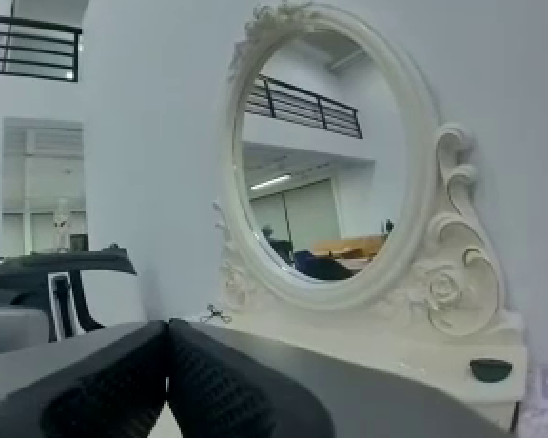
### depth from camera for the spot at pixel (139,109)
47.6 inches.

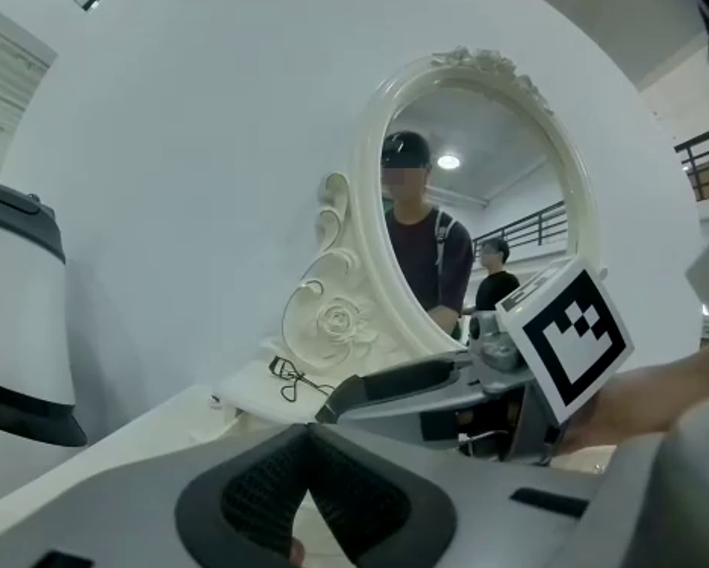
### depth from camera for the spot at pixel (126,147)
13.9 inches.

